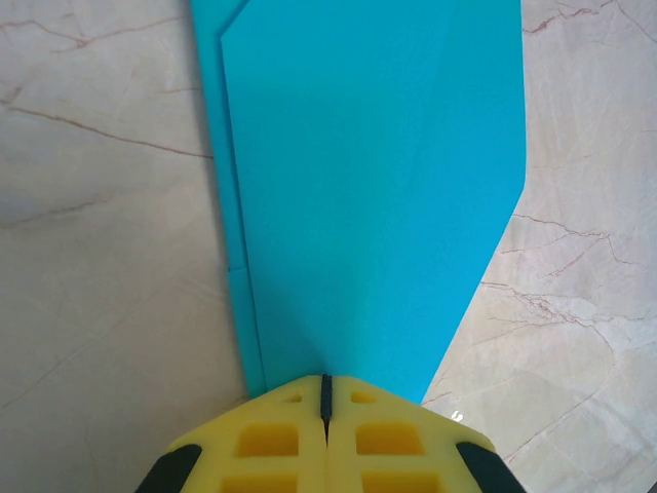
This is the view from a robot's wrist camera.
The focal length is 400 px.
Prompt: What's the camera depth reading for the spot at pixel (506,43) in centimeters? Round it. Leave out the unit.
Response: 11

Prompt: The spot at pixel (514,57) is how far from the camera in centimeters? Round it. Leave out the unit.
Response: 12

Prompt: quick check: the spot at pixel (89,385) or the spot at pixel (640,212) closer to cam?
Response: spot at pixel (89,385)

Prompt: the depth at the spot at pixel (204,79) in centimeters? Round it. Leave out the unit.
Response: 7

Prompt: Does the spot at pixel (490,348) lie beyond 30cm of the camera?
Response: no

